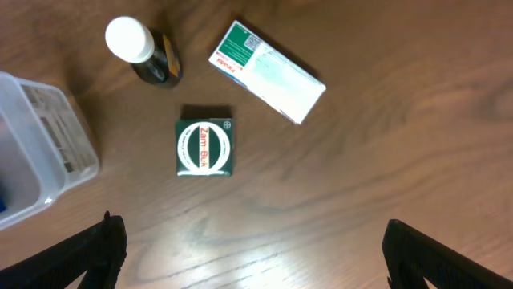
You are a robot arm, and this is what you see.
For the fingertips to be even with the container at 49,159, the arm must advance 12.0cm.
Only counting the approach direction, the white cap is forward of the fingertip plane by 12.8cm.
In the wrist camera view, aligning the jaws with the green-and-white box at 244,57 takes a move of 1.1cm left and 4.0cm up.
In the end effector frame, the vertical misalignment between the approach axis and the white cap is 6.2cm up.
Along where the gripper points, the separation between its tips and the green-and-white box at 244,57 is 21.2cm.
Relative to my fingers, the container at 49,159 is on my left.
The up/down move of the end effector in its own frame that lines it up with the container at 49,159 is 3.2cm down.
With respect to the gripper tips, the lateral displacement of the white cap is 9.1cm left.
